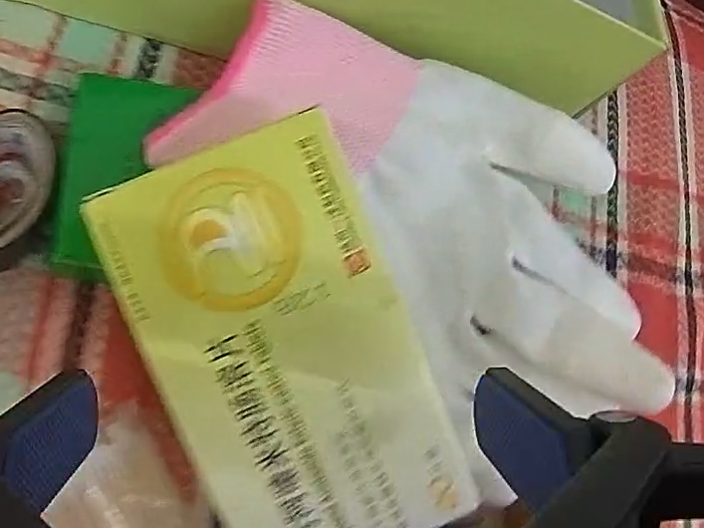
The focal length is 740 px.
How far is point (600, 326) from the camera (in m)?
0.209
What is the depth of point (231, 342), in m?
0.180
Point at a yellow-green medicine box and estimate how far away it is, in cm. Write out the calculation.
Location: (287, 331)
Edges: (165, 406), (405, 302)
Size in the image = sqrt((405 - 165)^2 + (406 - 302)^2) = 262 px
Actual size: about 6.6 cm
Distance from the camera = focal length * actual size / size in the image = 740 * 6.6 / 262 = 18.6 cm
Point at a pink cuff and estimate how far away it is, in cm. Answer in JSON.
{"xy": [324, 77], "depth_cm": 21.8}
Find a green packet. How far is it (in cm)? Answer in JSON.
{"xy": [108, 163], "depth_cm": 20.6}
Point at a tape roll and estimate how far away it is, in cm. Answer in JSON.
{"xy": [2, 186], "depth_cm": 19.5}
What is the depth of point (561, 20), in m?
0.205
